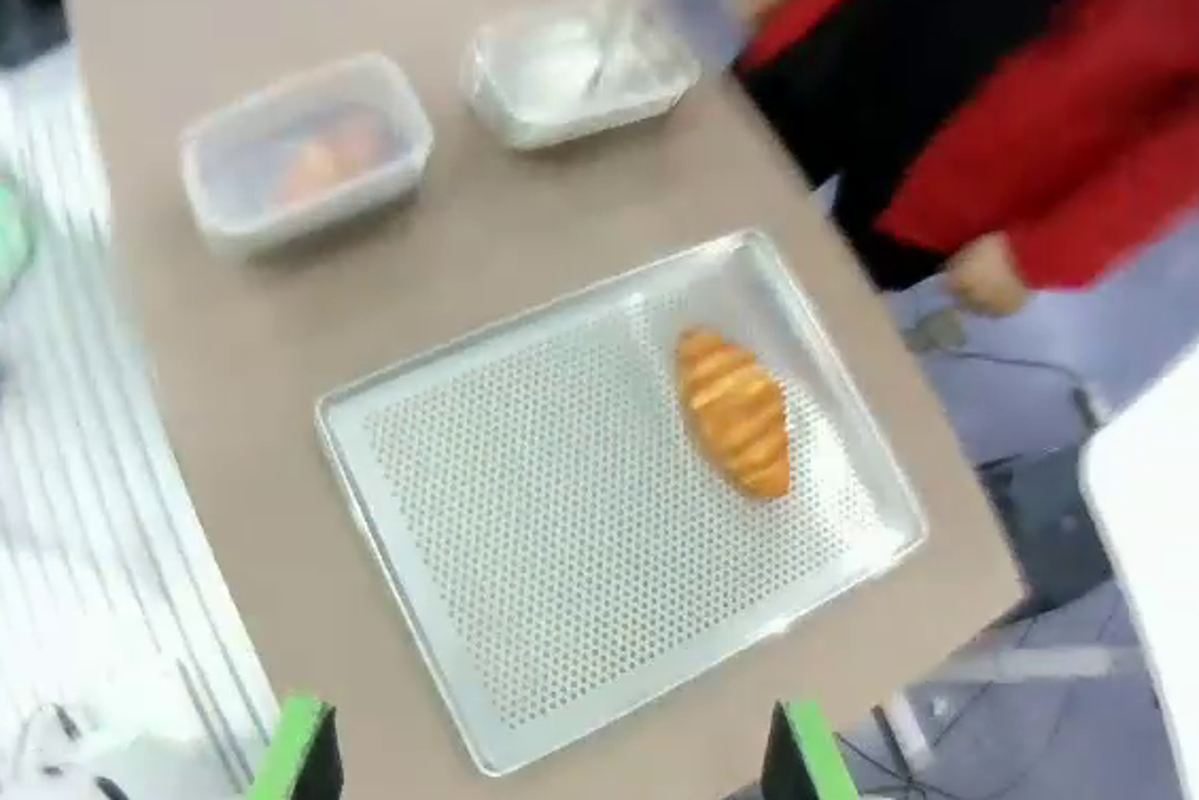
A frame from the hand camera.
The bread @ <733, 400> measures 74 millimetres across.
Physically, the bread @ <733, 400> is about 112 millimetres in length.
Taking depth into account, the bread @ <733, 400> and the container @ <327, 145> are 380 millimetres apart.
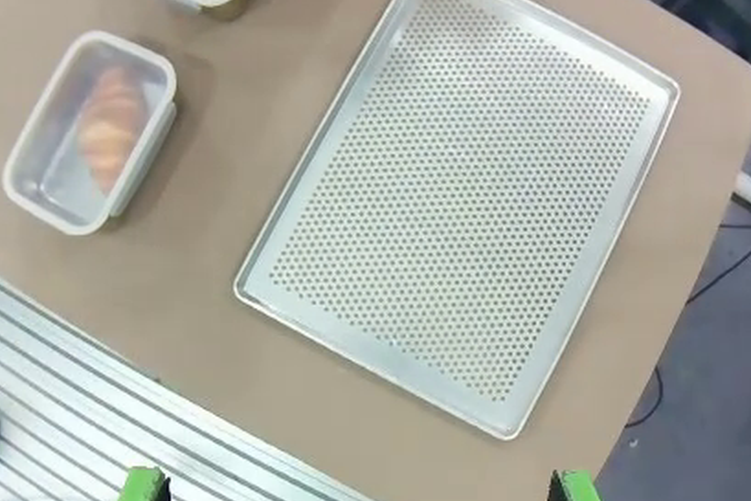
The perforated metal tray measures 305 millimetres across.
